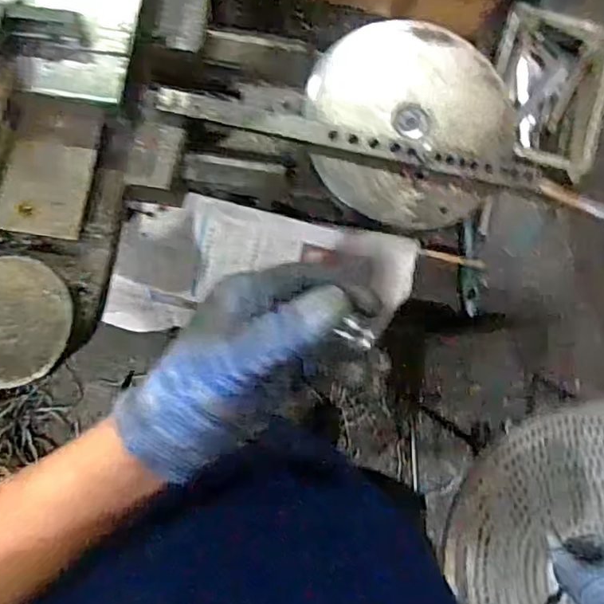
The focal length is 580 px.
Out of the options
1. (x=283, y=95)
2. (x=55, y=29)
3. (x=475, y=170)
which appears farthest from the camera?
(x=283, y=95)

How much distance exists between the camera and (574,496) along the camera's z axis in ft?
2.215

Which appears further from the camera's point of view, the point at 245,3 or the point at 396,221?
the point at 245,3

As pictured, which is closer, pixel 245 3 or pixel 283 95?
pixel 283 95

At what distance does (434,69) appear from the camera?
0.511 metres

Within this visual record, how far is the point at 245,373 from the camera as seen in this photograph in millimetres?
263

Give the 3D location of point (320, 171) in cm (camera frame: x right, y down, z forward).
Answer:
(1.7, -11.5, 49.8)

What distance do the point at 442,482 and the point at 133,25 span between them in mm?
558

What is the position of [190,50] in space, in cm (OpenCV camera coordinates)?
(-10.1, -22.9, 51.6)

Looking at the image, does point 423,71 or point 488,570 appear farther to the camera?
point 488,570

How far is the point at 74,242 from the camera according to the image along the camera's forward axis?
1.596 ft

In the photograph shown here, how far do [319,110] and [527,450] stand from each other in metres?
0.455

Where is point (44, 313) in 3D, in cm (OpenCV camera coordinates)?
(-19.5, 0.8, 45.0)

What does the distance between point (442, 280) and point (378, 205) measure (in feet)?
0.582

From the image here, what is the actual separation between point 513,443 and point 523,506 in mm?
71

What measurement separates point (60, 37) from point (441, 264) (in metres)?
0.422

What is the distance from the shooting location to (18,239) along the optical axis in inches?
18.93

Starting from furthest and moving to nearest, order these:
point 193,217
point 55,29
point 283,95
1. point 193,217
2. point 283,95
3. point 55,29

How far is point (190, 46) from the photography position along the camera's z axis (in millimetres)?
514

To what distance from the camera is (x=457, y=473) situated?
669 mm

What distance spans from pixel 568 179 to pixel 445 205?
0.194m

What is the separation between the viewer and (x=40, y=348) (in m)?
0.450

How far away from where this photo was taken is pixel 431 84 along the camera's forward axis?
510 millimetres
